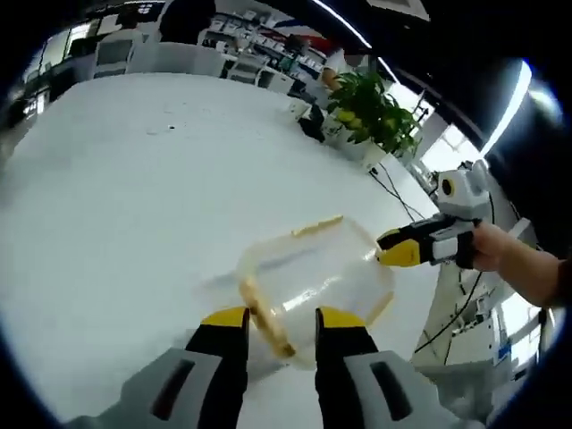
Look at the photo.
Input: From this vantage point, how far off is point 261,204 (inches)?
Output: 10.9
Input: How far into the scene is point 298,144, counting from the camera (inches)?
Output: 19.3
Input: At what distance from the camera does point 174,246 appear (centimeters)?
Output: 17.8
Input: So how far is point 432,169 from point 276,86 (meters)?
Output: 4.662
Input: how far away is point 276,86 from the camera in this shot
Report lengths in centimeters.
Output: 246.1
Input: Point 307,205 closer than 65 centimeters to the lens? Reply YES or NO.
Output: YES
